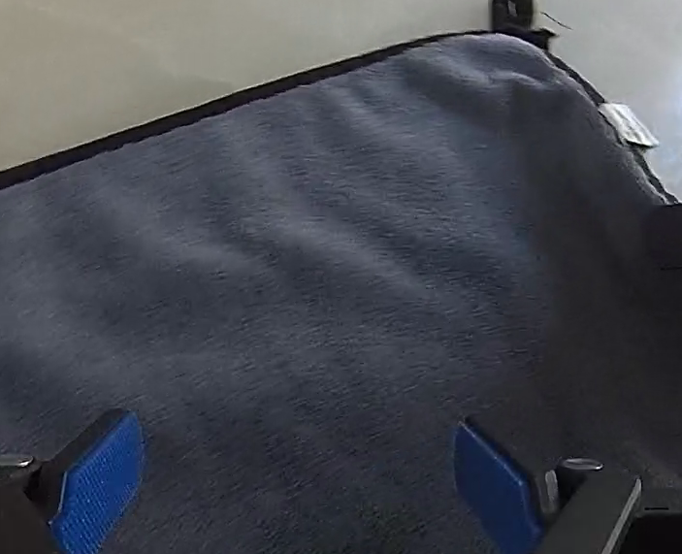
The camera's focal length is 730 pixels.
What's the camera depth reading for the spot at pixel (x=329, y=17), in inches?
=> 10.8 inches
Camera distance of the spot at pixel (x=559, y=59), in inches?
=> 10.8 inches
Depth of the spot at pixel (x=48, y=500) from the viewer, in inches?
=> 3.6 inches
Distance of the spot at pixel (x=448, y=413) relative to the spot at pixel (x=329, y=17), in inches?
=> 6.6 inches
Work out how far the spot at pixel (x=448, y=413) is from the camera's viewpoint. Report lengths in inches.
=> 7.0 inches
Which has the larger depth value, the spot at pixel (x=410, y=274) or the spot at pixel (x=461, y=137)?
=> The spot at pixel (x=461, y=137)
Find the depth of the spot at pixel (x=86, y=96). Report lengths in inches.
=> 9.4 inches
